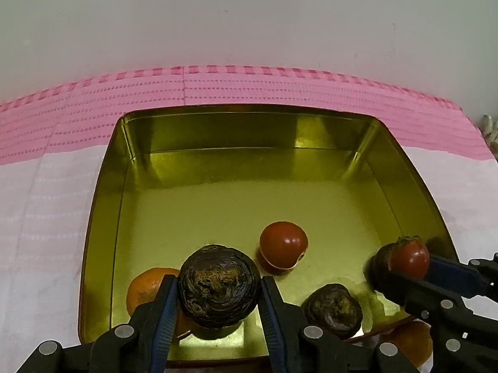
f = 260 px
how wide would u say the dark wrinkled fruit is
approx. 36 millimetres

Give me the depth of the dark wrinkled fruit.
approx. 102 millimetres

